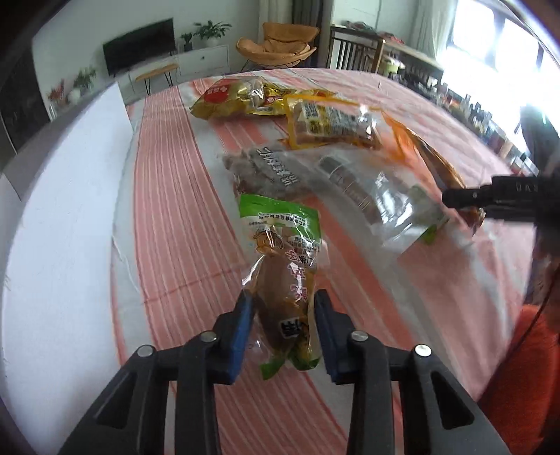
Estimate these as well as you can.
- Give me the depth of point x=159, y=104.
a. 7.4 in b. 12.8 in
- b
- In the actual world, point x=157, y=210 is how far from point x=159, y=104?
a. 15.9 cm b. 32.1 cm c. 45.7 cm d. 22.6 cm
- b
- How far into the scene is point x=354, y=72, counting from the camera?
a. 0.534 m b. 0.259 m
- a
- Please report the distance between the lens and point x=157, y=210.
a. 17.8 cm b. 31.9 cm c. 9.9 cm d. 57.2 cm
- a
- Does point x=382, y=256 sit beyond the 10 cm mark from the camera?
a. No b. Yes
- b
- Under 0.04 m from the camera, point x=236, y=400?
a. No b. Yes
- a
